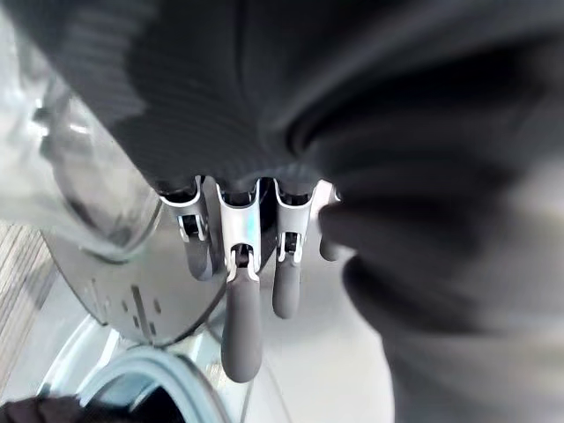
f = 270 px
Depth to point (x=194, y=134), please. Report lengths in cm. About 7.7 cm from the camera.
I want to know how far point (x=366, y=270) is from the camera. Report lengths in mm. The depth is 78 mm.
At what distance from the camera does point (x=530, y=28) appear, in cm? Around 3.7 cm.
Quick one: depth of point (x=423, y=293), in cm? Roughly 6.5 cm.
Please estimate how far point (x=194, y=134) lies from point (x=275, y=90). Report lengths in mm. That's roughly 29 mm.
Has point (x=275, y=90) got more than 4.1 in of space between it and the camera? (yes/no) No.
